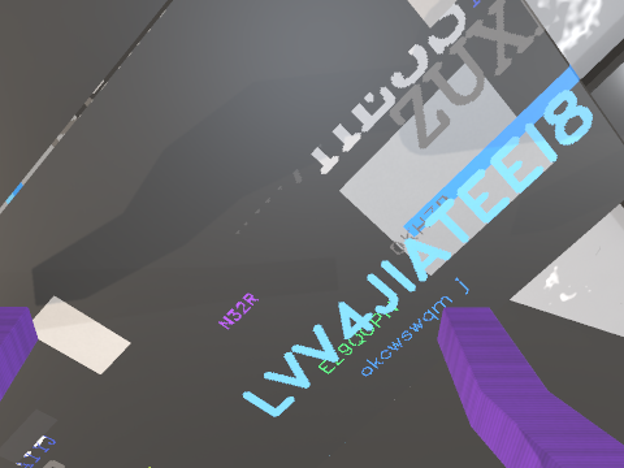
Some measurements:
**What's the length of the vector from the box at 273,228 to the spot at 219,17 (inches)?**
1.8 inches

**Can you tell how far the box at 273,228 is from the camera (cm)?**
11.9 centimeters

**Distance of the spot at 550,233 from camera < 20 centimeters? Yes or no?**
yes

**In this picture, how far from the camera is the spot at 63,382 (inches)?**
4.9 inches

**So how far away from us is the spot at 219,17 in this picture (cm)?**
9.8 centimeters

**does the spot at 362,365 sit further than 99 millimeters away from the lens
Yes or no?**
yes

